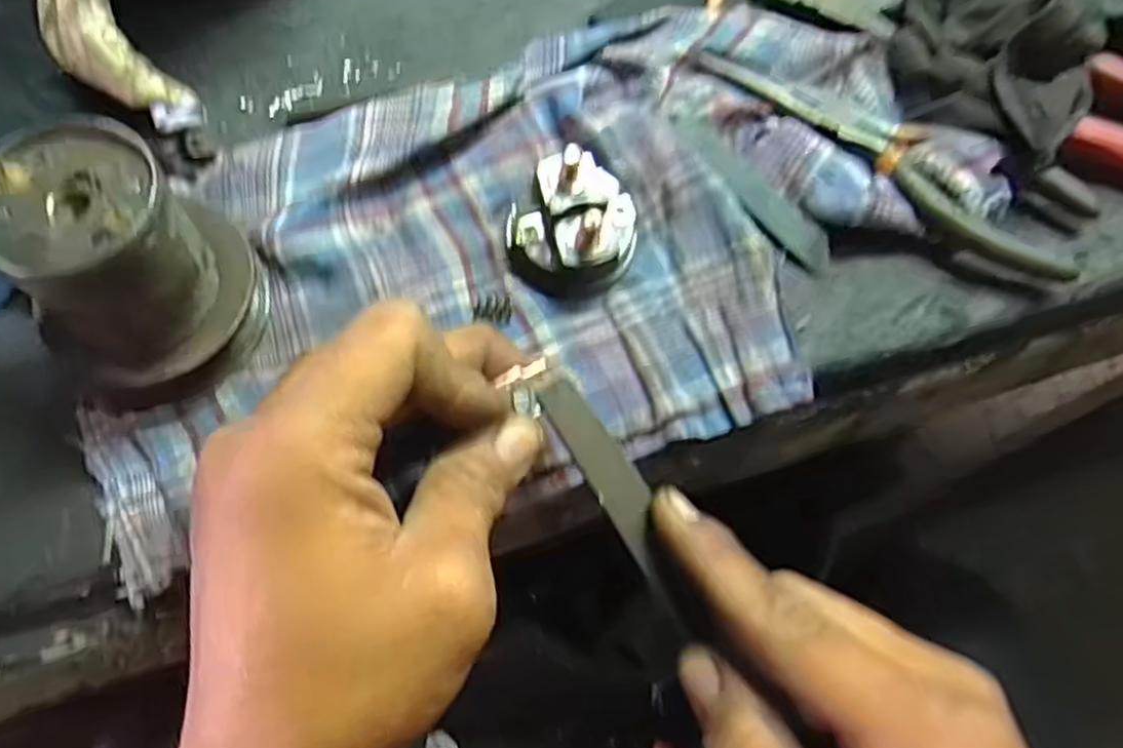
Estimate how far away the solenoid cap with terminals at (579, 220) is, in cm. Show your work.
Opposite edges: (571, 141), (571, 300)
Physical size: about 5.6 cm
Apparent size = 300 - 141 = 159 px
Focal length: about 760 px
Depth = focal length * physical size / apparent size = 760 * 5.6 / 159 = 26.8 cm
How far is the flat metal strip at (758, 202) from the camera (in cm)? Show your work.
Opposite edges: (669, 115), (826, 265)
Physical size: about 8.2 cm
Apparent size = sqrt((826 - 669)^2 + (265 - 115)^2) = 217 px
Depth = focal length * physical size / apparent size = 760 * 8.2 / 217 = 28.7 cm
